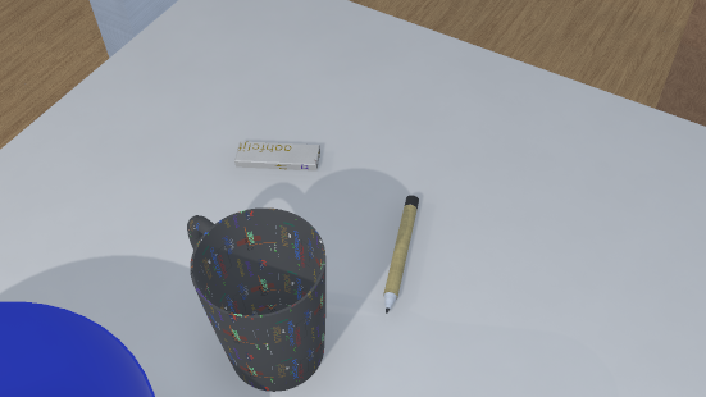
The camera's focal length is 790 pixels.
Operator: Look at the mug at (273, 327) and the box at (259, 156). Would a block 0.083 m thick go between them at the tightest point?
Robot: yes
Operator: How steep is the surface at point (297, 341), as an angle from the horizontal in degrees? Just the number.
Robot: 86
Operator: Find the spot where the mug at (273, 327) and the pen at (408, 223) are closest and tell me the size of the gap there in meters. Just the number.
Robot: 0.047
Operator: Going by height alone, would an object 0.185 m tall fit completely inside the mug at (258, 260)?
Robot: no
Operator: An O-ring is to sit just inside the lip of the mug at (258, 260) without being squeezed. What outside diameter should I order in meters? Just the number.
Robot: 0.078
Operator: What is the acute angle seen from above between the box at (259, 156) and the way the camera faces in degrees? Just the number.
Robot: 82
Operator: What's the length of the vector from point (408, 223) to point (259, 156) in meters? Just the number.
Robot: 0.143
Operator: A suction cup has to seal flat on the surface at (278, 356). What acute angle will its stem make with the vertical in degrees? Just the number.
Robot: 86
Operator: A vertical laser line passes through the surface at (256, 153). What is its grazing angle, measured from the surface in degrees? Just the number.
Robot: 90
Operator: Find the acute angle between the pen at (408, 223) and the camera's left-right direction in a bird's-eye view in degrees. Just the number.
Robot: 78
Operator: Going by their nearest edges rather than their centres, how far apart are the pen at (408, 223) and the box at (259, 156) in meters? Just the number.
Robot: 0.081
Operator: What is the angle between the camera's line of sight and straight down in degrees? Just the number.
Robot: 40
